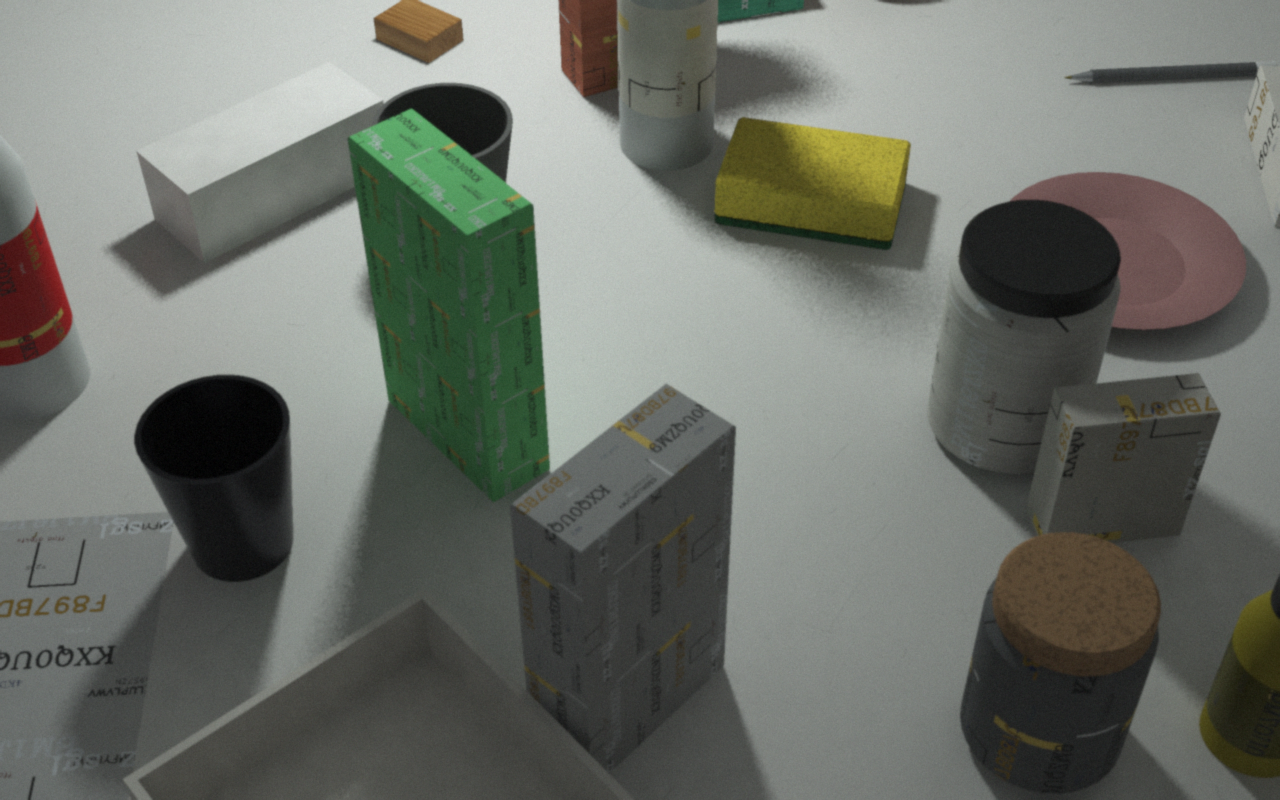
The camera sees the block seen at 418,29 at a depth of 1131mm.
Looking at the pen seen at 1170,72 and the jar seen at 1060,662, what sits nearer the lens is the jar.
Measured point to point, the block seen at 418,29 and the pen seen at 1170,72 are 504mm apart.
